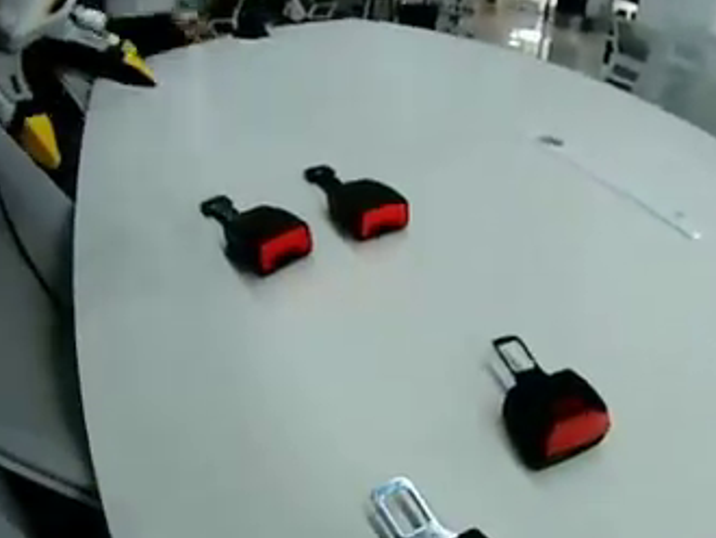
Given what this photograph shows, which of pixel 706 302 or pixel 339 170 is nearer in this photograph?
pixel 706 302

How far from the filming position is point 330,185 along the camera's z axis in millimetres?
455

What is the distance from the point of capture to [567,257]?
1.226 feet

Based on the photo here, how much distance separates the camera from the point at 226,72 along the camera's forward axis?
99.6 centimetres

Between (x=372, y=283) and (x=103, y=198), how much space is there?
1.243ft

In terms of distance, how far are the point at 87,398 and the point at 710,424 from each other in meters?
0.428

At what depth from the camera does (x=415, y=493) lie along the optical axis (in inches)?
8.18

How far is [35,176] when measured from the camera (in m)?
0.465

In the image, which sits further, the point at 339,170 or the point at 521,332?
the point at 339,170

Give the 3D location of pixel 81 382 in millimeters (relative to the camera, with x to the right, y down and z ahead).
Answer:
(-198, 69, 276)

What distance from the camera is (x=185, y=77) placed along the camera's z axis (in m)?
1.022

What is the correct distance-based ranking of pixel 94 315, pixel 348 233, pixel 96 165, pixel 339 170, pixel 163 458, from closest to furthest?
pixel 163 458
pixel 94 315
pixel 348 233
pixel 339 170
pixel 96 165

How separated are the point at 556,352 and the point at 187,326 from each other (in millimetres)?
259

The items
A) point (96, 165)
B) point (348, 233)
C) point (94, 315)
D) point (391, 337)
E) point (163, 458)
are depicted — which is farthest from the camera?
point (96, 165)

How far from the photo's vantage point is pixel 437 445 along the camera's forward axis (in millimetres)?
233

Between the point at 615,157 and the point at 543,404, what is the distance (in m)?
0.517

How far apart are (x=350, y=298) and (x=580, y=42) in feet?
17.371

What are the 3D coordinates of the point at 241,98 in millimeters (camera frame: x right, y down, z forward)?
(-211, -317, 783)

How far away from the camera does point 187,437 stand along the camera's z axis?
241 millimetres

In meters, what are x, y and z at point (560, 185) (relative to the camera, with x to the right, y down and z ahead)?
(0.227, -0.105, 0.487)

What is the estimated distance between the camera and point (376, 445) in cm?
23.5

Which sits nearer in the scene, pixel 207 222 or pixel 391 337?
pixel 391 337

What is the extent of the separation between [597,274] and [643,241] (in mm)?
102
